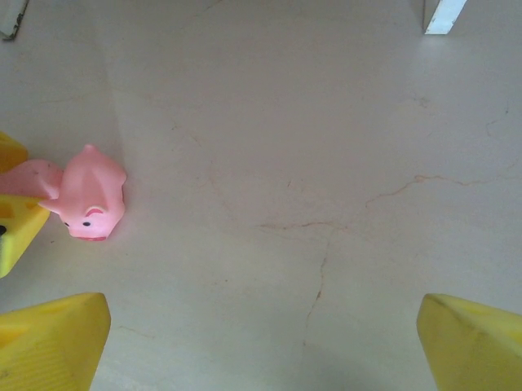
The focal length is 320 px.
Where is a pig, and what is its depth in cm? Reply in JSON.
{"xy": [35, 178], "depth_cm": 16.8}
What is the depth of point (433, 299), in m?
0.09
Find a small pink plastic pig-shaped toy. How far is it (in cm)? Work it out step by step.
Pixel: (90, 207)
Opposite edges: (68, 226), (115, 163)
Size in pixels = √((115 - 68)² + (226 - 163)²) = 79 px
Physical size ≈ 4.0 cm
Distance = focal length · physical size / size in pixels = 320 · 4.0 / 79 = 16.2 cm
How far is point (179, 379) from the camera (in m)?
0.15
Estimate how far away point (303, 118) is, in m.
0.18
